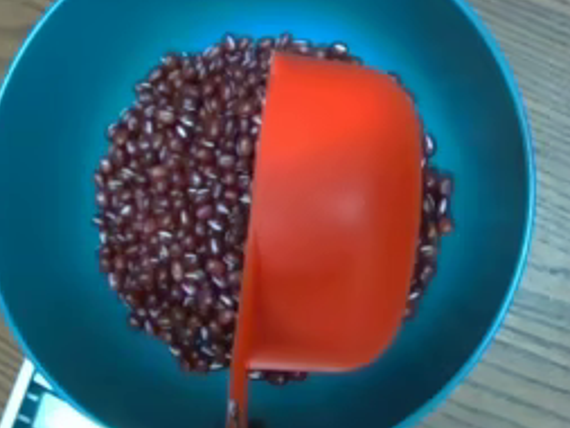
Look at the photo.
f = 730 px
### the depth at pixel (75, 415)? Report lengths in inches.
11.8 in from the camera.

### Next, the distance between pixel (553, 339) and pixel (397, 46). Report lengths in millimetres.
~136 mm

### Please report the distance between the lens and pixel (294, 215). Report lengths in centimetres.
11.5 cm from the camera.

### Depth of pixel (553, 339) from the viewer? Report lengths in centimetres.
Approximately 29.8 cm.

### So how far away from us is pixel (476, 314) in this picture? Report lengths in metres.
Pixel (476, 314) sits about 0.216 m away.

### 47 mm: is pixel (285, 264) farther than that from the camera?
yes

